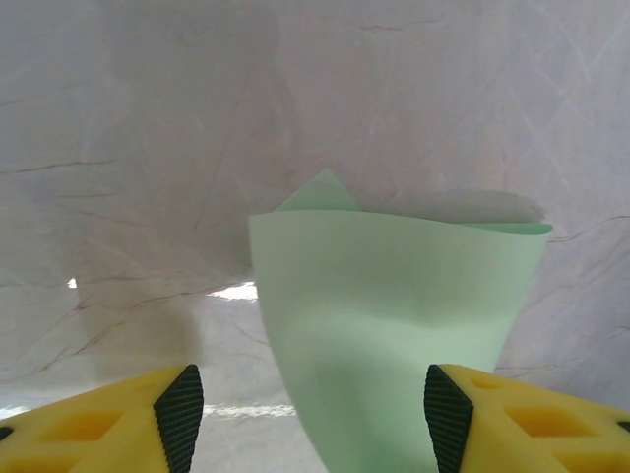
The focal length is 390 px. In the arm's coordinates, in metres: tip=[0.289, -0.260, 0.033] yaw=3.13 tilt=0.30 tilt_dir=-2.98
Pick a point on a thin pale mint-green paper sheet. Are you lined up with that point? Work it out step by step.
Thin pale mint-green paper sheet: at (372, 298)
Spot straight below the gripper: (297, 348)
Error right in the picture ≈ 0.020 m
Error up in the picture ≈ 0.013 m
Picture right, in the arm's axes = (cos(yaw), sin(yaw)) = (cos(3.13), sin(3.13)) = (-1.000, 0.012)
Picture up, in the arm's axes = (-sin(yaw), cos(yaw)) = (-0.012, -1.000)
Move = error right × picture right + error up × picture up = 0.020 × (-1.000, 0.012) + 0.013 × (-0.012, -1.000) = (-0.020, -0.013) m
New position = tip + move = (0.289, -0.260) + (-0.020, -0.013) = (0.269, -0.273) m
Length of the move = √((-0.020)² + (-0.013)²) = 0.024 m
Lined up (within 0.02 m)? 0.024 ≥ 0.02, so no
